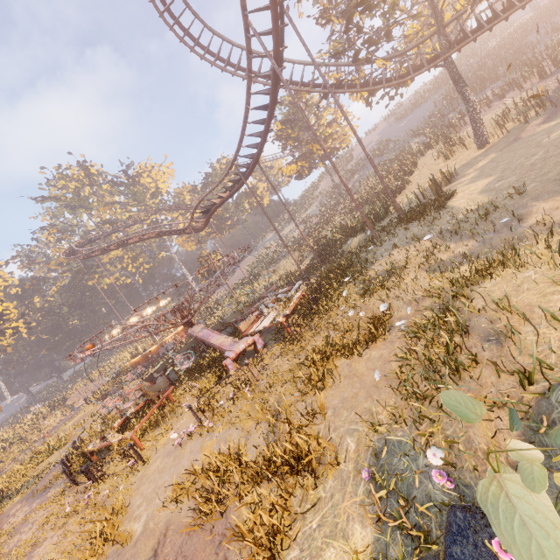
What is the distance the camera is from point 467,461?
3.16 metres

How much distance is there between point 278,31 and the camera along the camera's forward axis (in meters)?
13.1

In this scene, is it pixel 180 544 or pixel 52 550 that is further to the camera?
pixel 52 550

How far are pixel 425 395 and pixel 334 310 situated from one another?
656 centimetres

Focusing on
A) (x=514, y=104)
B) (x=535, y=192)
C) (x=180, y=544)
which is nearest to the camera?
(x=180, y=544)

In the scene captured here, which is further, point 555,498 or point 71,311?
point 71,311

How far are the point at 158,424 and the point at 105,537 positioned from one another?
446cm

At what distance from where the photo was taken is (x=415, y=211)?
1361cm

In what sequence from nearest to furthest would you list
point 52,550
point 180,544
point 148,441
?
point 180,544 → point 52,550 → point 148,441

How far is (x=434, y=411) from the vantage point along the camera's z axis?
11.9 ft

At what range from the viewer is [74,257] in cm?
3853

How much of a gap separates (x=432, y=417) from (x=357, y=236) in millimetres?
16824

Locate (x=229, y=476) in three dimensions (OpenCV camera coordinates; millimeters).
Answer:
(-1002, 3913, 5578)

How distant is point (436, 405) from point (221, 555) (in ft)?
13.1

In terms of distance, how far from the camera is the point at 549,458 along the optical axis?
107 inches

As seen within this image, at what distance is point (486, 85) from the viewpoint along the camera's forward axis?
33500mm

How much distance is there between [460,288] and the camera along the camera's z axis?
5.92m

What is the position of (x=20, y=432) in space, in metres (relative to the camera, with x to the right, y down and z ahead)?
(-31.39, 18.47, 33.88)

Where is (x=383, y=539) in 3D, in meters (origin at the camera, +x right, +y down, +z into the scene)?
(1.21, 3.04, 3.28)

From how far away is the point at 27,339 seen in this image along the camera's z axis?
62875 millimetres

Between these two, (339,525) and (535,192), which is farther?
(535,192)

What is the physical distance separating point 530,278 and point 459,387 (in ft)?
7.49

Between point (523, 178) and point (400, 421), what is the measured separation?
10.5 meters
